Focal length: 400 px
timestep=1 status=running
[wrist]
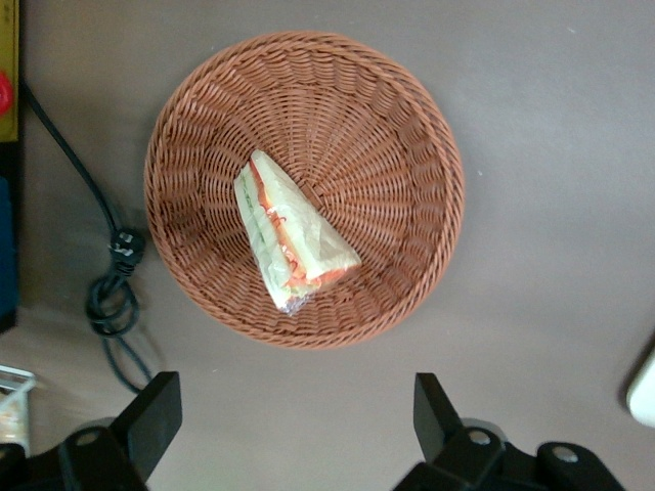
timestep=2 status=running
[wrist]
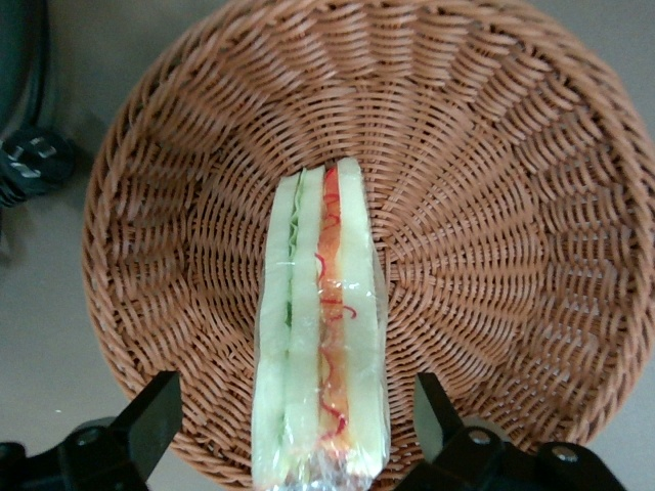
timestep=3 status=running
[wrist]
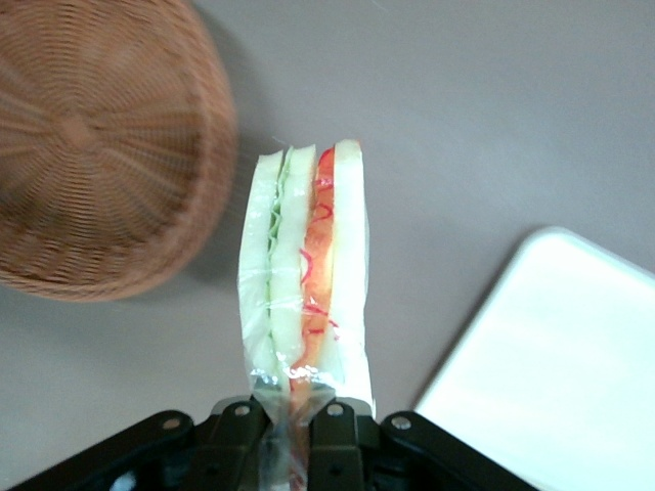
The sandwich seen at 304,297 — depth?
13.2 centimetres
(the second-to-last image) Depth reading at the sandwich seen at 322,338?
16.0 centimetres
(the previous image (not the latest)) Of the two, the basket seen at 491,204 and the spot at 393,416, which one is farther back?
The spot at 393,416
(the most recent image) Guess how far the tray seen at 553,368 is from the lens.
41.9 centimetres
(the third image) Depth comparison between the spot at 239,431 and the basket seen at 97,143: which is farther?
The basket seen at 97,143
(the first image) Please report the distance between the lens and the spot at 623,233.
40.0 centimetres
